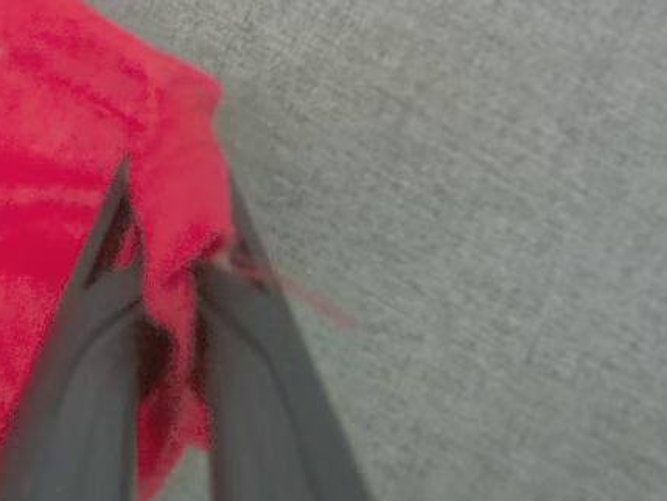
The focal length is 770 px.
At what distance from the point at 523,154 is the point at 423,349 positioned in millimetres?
41

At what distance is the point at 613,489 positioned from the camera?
0.519 feet

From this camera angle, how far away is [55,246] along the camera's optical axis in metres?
0.121

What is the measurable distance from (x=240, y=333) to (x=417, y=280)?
7.3cm

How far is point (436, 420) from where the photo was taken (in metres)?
0.147

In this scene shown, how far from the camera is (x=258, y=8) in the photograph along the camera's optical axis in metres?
0.134

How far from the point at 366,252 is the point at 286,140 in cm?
2.4

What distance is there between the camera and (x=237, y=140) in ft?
0.436

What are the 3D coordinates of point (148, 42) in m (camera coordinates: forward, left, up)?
(0.126, 0.032, 0.036)

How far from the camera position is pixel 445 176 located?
0.479ft

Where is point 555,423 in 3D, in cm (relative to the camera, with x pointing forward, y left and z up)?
(15.4, -3.9, -3.0)

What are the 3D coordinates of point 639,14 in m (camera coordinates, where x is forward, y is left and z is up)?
(0.160, -0.060, 0.047)

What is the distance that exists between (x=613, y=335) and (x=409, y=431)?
0.043 metres

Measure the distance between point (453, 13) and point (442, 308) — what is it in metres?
0.055

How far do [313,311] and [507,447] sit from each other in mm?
43

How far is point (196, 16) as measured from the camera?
130 mm

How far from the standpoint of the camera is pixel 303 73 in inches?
5.38

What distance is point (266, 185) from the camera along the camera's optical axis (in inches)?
5.32
